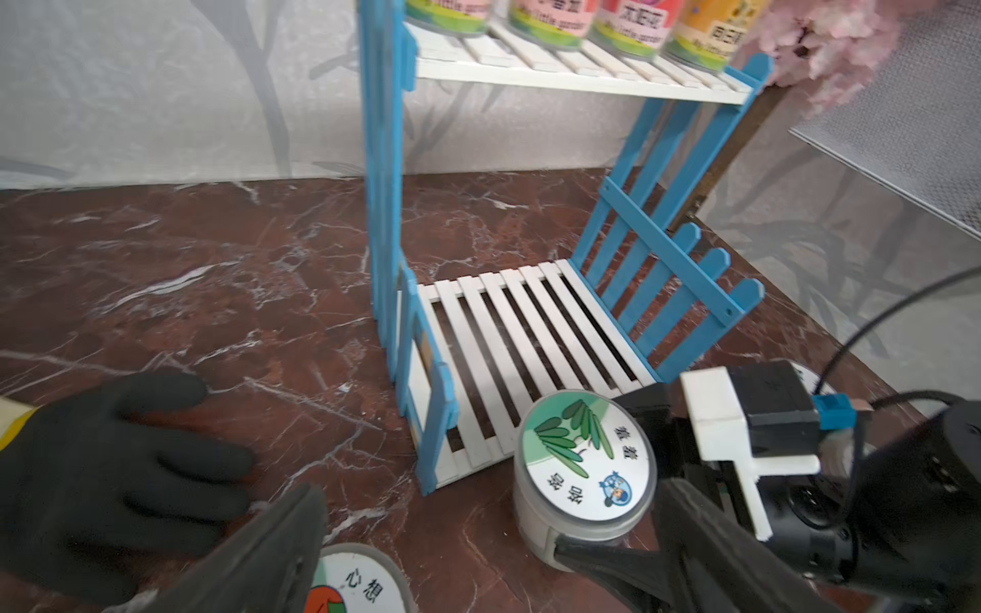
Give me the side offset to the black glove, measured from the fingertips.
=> left 26.0 centimeters
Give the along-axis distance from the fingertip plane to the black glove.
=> 9.5 centimeters
